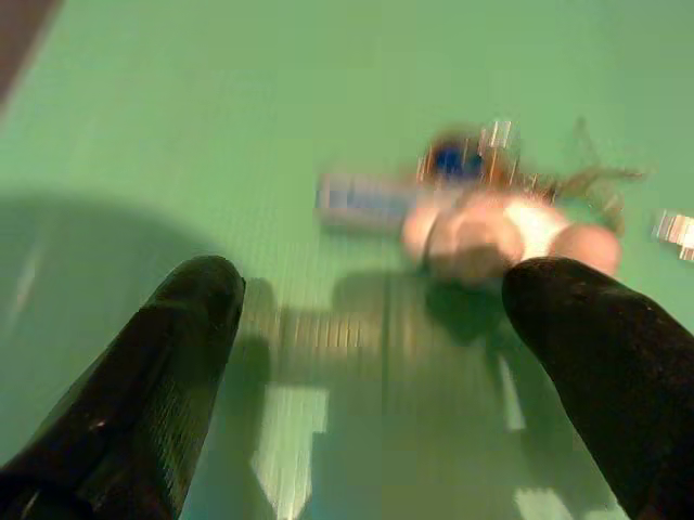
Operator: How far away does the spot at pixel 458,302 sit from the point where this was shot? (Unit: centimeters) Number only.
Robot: 12.0
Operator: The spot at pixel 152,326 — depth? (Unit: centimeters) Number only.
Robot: 7.0
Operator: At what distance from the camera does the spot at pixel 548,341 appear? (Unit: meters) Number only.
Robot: 0.086
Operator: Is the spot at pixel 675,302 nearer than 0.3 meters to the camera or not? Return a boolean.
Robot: true
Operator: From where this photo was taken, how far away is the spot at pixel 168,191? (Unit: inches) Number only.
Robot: 5.5
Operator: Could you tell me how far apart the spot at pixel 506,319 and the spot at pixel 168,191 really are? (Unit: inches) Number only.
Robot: 4.2
